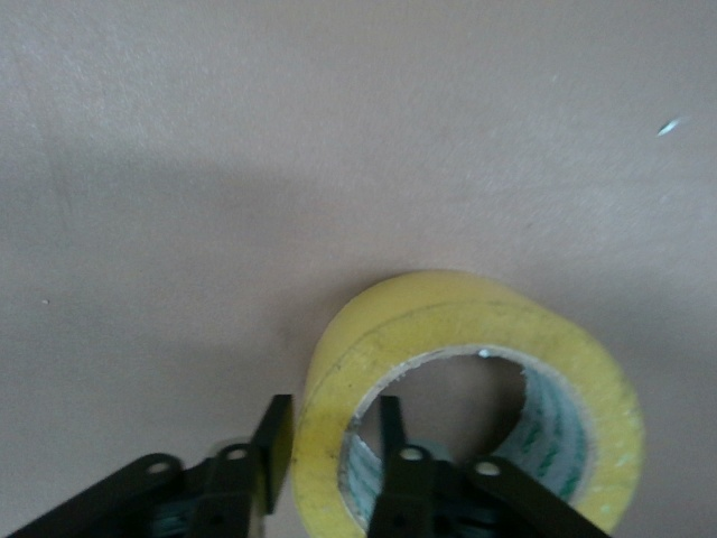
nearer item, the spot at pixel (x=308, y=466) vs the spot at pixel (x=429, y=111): The spot at pixel (x=308, y=466).
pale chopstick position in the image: No pale chopstick in view.
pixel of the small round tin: Small round tin not found.
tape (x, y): (x=448, y=325)
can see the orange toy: No.
